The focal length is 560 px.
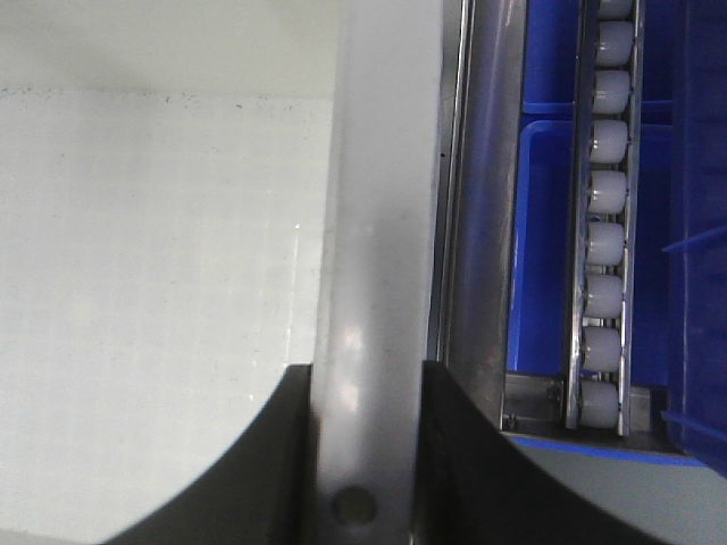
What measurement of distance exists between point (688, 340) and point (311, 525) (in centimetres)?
31.5

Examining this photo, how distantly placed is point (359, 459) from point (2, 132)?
1.076ft

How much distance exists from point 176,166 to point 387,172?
0.252 metres

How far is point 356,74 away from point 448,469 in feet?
0.219

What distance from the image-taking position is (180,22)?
23.9cm

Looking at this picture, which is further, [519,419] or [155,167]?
[519,419]

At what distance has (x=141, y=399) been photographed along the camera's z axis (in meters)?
0.311

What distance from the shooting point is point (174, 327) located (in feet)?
1.022

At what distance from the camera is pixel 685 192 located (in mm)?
379

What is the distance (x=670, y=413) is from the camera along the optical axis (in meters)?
0.338

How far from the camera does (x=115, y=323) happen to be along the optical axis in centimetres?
31.6

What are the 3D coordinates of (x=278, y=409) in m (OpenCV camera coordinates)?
(-0.015, 0.027, 0.097)

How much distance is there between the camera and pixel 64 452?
1.027 ft

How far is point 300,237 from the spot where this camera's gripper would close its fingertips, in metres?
0.203

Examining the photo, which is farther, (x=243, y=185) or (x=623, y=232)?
(x=623, y=232)

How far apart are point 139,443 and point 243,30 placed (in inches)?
8.72

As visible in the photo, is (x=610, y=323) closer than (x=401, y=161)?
No

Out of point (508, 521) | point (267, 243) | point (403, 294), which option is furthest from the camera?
point (267, 243)

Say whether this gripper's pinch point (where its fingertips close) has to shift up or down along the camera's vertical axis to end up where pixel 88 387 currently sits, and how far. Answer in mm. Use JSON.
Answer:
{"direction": "down", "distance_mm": 45}

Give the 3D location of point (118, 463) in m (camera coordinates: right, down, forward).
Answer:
(-0.134, 0.116, 0.309)

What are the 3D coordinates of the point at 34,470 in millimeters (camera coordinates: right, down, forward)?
(-183, 121, 314)

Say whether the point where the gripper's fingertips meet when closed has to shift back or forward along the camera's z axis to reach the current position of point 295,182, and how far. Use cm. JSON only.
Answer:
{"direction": "forward", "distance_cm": 19.1}

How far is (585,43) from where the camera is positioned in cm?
41.8

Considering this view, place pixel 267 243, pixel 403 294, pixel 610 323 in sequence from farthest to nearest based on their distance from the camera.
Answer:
pixel 610 323 → pixel 267 243 → pixel 403 294

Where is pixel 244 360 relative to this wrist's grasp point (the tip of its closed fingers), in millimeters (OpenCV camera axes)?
(-67, 31, 194)

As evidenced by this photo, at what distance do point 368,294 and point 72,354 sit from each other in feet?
0.928

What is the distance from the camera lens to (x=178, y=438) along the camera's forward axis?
1.009 ft
